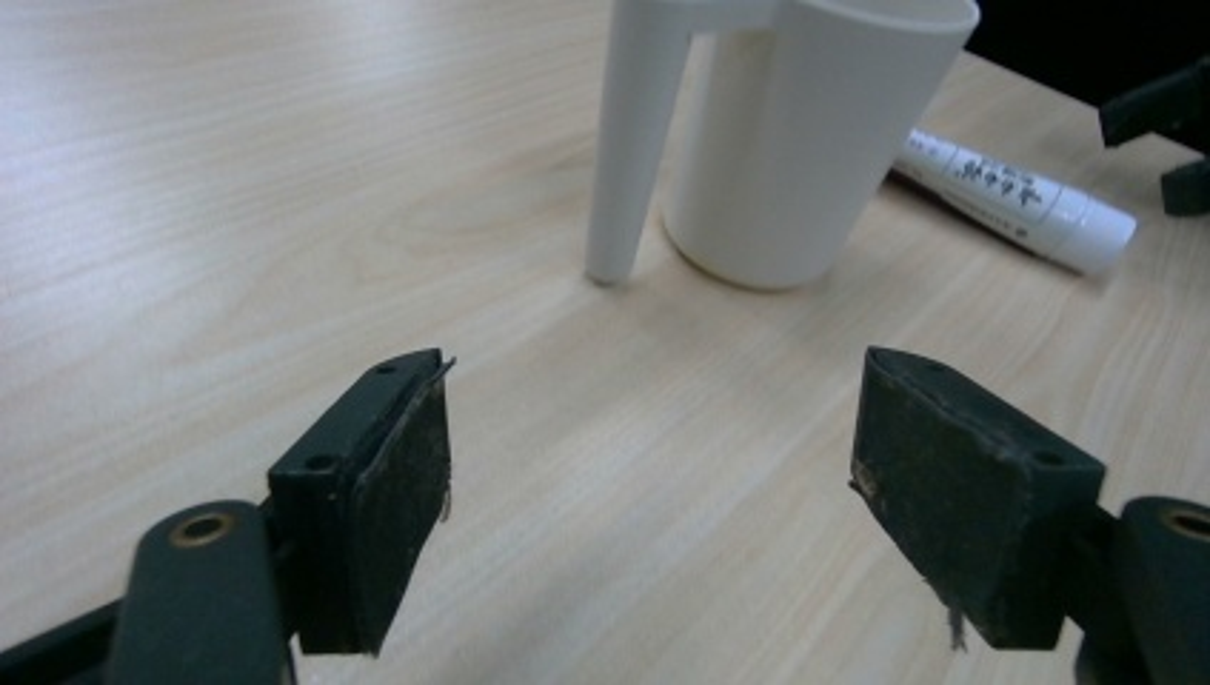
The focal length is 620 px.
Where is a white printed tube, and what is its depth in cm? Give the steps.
Position in the image: (1040, 212)
Endpoints: (996, 233), (1026, 172)
Size in the image = sqrt((1026 - 996)**2 + (233 - 172)**2) = 68 px
True size ~ 2.8 cm
Depth = focal length * true size / size in the image = 620 * 2.8 / 68 = 25.5 cm
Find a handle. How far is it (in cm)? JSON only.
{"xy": [652, 29], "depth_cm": 15.3}
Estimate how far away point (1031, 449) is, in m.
0.07
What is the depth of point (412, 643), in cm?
13.6
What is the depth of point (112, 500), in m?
0.14
